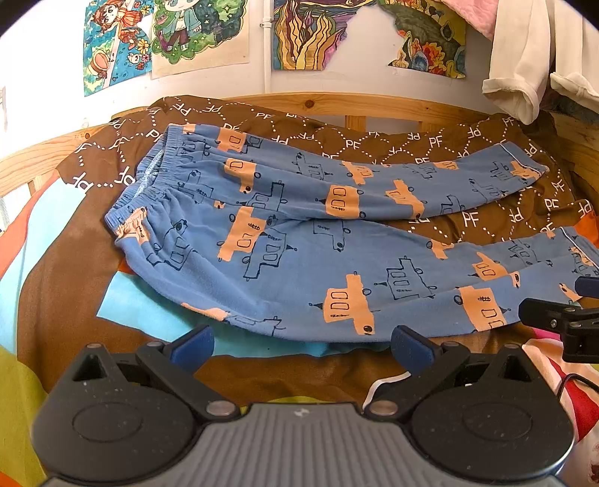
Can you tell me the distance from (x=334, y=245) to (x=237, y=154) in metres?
0.190

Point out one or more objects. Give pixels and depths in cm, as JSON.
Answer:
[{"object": "wooden bed rail", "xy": [374, 107], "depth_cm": 54.9}]

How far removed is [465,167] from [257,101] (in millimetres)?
449

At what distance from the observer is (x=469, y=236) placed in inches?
13.44

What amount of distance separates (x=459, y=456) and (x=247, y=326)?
16.8cm

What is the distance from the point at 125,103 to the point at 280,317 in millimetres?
728

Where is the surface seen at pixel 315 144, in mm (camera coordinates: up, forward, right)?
(217, 492, 24)

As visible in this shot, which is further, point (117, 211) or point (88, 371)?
point (117, 211)

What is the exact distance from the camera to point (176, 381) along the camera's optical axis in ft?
0.214

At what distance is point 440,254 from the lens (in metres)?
0.314

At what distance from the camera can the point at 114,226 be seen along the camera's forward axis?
0.217m

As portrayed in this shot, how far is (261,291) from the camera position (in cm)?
25.6

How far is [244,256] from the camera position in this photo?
0.290 metres

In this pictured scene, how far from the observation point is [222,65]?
1.742 ft

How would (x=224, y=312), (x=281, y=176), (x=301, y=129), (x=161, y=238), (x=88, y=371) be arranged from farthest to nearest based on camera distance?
(x=301, y=129), (x=281, y=176), (x=161, y=238), (x=224, y=312), (x=88, y=371)

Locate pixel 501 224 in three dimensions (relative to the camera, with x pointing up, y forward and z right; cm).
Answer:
(5.3, 34.4, 30.6)

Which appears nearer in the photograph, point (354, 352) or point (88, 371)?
point (88, 371)

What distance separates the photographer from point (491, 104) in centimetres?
57.8
